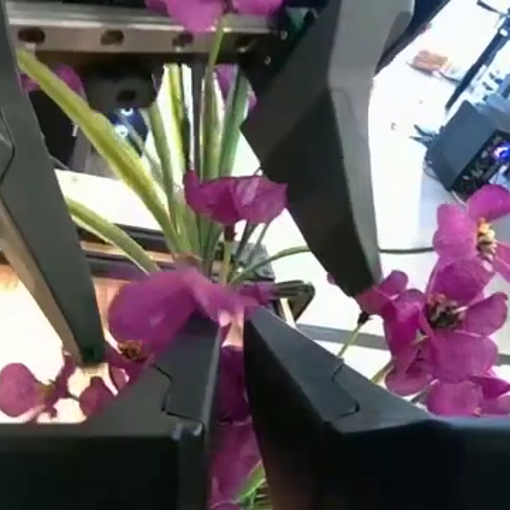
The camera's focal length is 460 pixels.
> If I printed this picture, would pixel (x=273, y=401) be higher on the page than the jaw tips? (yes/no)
No.
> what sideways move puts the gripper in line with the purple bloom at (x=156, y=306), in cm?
Approximately 1.9 cm to the left.
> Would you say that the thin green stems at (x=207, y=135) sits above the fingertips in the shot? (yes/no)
Yes.
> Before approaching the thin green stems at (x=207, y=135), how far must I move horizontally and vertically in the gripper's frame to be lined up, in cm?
The gripper should go 0.7 cm to the left and 3.9 cm up.
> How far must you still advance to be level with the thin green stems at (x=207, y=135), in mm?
52 mm more.
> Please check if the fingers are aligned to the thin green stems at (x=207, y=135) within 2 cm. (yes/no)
No
